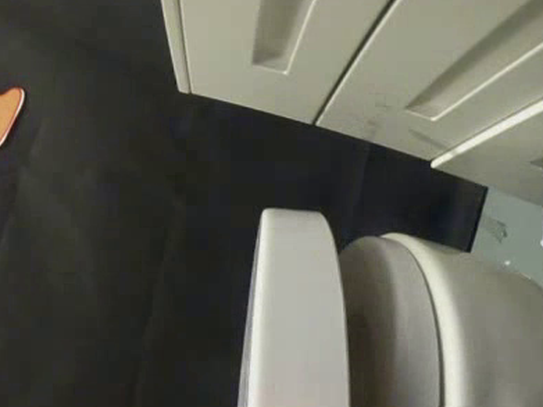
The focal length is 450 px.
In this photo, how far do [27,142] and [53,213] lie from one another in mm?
208

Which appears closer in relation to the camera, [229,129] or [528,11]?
[528,11]

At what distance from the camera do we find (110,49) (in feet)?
3.315

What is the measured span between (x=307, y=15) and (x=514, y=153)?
21.5 centimetres

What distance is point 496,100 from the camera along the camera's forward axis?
0.926 ft

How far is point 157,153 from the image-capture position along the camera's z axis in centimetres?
99.8

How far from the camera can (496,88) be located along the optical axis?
0.267 m

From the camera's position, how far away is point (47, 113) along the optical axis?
976mm

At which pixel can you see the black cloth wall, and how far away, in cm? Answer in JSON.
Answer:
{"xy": [104, 321], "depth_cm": 94.4}

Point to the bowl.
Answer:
[510,391]

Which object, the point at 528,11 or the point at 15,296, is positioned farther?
the point at 15,296

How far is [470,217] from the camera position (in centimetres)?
105.3

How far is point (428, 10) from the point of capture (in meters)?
0.218

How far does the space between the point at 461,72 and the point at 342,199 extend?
77.1 centimetres

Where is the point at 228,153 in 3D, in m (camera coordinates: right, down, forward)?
(-0.098, -0.129, 1.013)

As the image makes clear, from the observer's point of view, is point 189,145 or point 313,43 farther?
point 189,145

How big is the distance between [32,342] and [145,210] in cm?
44.4

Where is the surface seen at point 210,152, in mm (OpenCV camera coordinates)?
(-139, -133, 1010)

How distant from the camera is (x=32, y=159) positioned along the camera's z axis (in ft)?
3.147
